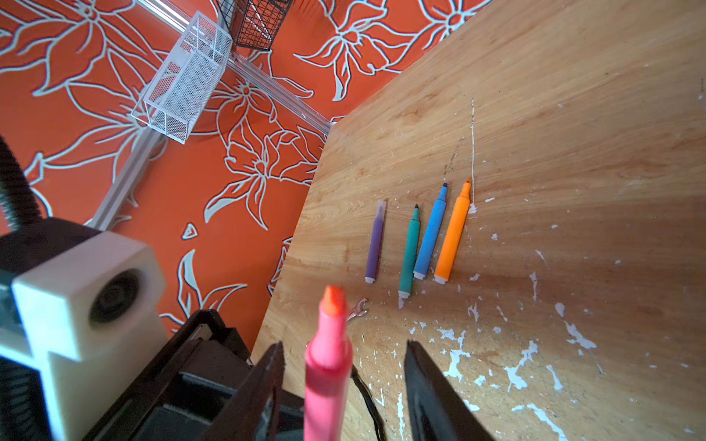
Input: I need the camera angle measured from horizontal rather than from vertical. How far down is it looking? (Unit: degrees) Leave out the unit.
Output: 30
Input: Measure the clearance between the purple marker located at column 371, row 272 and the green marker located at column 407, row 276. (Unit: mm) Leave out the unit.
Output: 62
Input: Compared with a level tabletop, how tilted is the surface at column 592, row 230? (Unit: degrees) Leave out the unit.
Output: 0
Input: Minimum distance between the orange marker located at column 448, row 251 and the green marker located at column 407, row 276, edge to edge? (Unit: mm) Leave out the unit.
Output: 39
